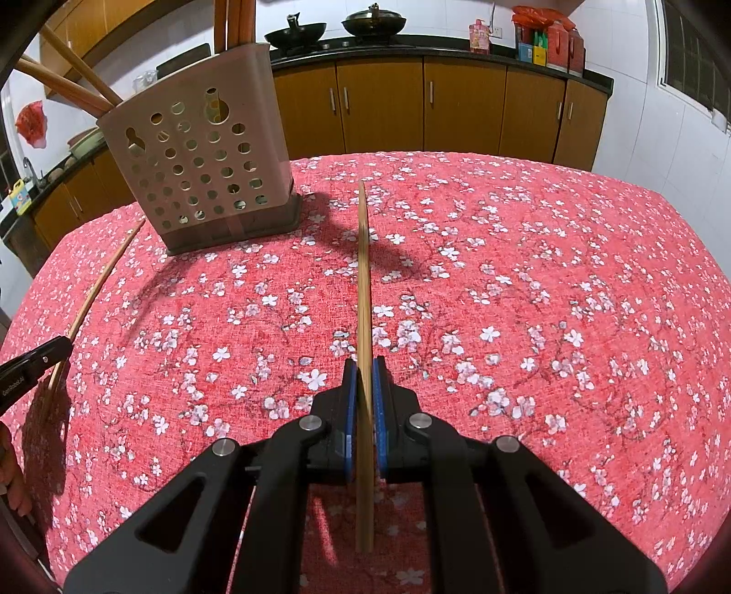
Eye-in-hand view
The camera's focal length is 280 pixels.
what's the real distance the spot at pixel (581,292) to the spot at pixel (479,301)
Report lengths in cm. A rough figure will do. About 8 cm apart.
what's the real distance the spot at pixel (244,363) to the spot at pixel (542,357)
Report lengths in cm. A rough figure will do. About 16 cm apart.
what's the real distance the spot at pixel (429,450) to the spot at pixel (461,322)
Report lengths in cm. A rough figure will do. About 9 cm apart.
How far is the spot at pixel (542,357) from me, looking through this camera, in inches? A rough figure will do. It's roughly 5 in from the lens.
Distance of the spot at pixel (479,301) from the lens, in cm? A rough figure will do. 15 cm, roughly.
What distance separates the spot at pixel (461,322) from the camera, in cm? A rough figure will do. Roughly 15 cm from the viewpoint.
